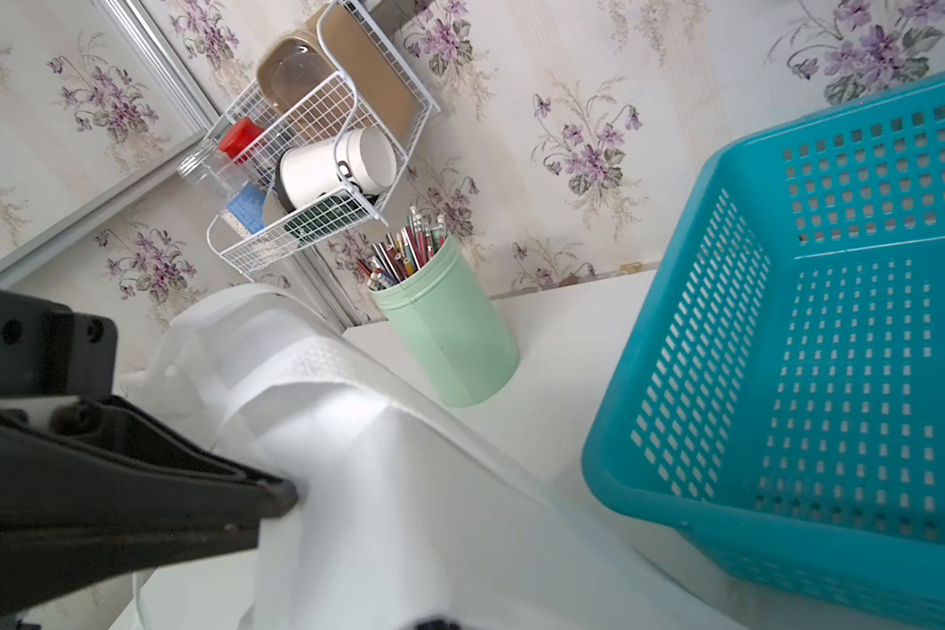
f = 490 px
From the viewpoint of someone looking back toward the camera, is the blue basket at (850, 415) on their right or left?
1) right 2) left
2
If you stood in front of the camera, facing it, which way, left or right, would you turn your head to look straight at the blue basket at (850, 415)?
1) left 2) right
1
